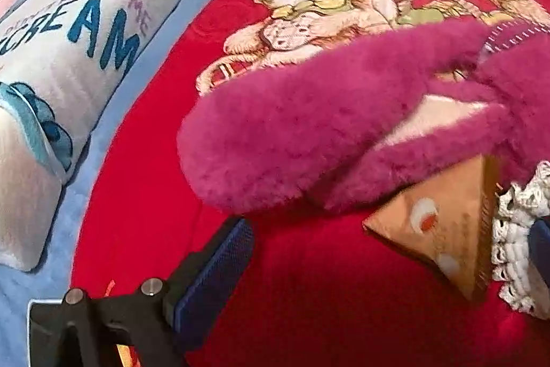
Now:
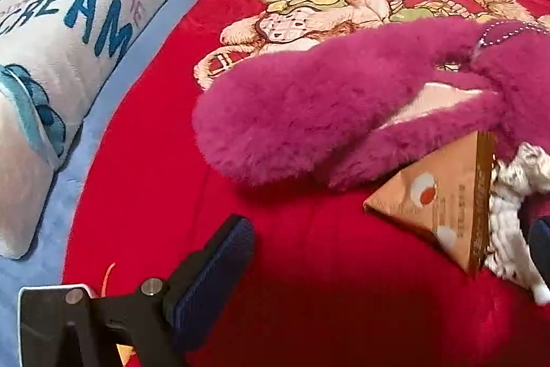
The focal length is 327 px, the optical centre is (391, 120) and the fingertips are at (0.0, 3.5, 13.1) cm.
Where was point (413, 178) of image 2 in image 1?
[413, 202]
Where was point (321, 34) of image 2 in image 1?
[325, 41]
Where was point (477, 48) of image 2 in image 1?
[483, 54]
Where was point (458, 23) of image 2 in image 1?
[464, 26]
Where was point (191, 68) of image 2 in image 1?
[194, 79]
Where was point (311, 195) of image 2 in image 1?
[308, 215]
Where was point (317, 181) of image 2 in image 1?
[314, 203]
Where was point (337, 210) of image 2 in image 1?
[335, 231]
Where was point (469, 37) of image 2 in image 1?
[474, 42]
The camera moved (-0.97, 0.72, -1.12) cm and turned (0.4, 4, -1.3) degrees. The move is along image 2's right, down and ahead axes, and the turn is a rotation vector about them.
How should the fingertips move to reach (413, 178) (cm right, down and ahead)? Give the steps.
In image 1: (413, 202)
Lens distortion: small
Without the rotation = (413, 202) rotated by (-0.4, -4, 1.3) degrees = (388, 204)
Disparity in y = 204 - 178 = 26 px
Pixels from centre = 204 - 120 = 84 px
Depth = (focal length · move down - pixels from centre · move ahead) / disparity = (327 · 0.72 - 84 · (-1.12)) / 26 = (235.44 - (-94.08)) / 26 = 329.52 / 26 = 12.7 cm
Right of the camera = (x - centre x) · depth / focal length = (413 - 391) · 12.7 / 327 = 0.9 cm
Down from the camera = (y - centre y) · depth / focal length = (178 - 120) · 12.7 / 327 = 2.3 cm
Offset = (right, down, depth) - fingertips = (0.9, 2.3, 12.7) - (0.0, 3.5, 13.1) = (0.9, -1.2, -0.4) cm
Between the fingers? maybe
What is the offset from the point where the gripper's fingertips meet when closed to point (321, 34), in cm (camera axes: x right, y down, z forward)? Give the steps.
In image 1: (325, 41)
Lens distortion: small
Without the rotation = (325, 41) rotated by (-0.4, -4, 1.3) degrees = (303, 40)
Disparity in x = 303 - 321 = -18 px
Pixels from centre = 303 - 391 = -88 px
Depth = (focal length · move right - pixels from centre · move ahead) / disparity = (327 · (-0.97) - (-88) · (-1.12)) / (-18) = (-317.19 - 98.56) / (-18) = -415.75 / (-18) = 23.1 cm
Right of the camera ≈ -5.1 cm
Down from the camera ≈ -6.3 cm
Offset = (right, down, depth) - fingertips = (-5.1, -6.3, 23.1) - (0.0, 3.5, 13.1) = (-5.1, -9.8, 10.0) cm
Between the fingers? no
